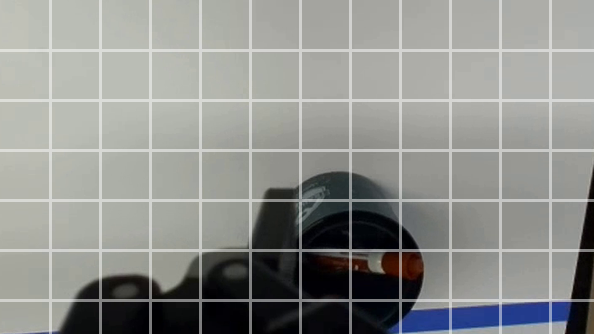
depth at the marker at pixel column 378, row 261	429 mm
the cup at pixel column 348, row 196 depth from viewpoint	445 mm
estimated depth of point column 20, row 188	488 mm
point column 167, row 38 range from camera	455 mm
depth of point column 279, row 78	472 mm
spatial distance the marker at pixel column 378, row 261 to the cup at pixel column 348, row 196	51 mm
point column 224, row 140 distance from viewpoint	487 mm
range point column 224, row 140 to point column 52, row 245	162 mm
